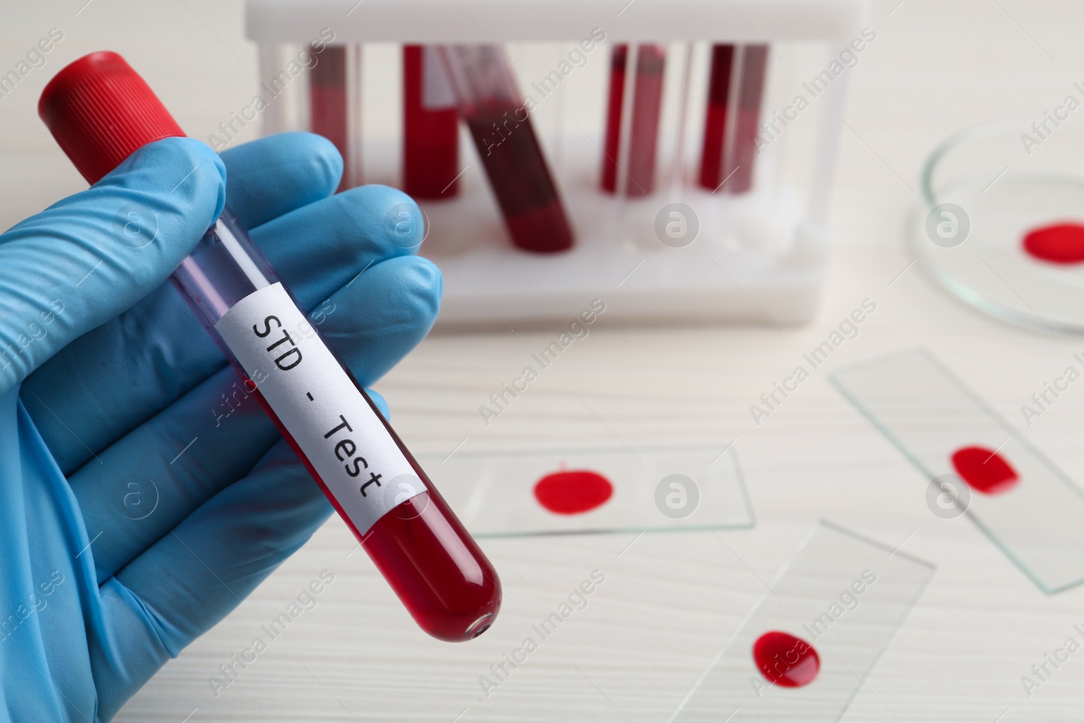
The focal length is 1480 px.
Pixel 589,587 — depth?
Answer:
roughly 26.6cm
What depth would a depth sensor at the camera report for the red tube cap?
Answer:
roughly 22.7cm
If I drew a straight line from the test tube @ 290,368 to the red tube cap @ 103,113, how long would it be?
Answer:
roughly 4.9cm
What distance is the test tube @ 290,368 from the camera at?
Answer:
roughly 22.3cm
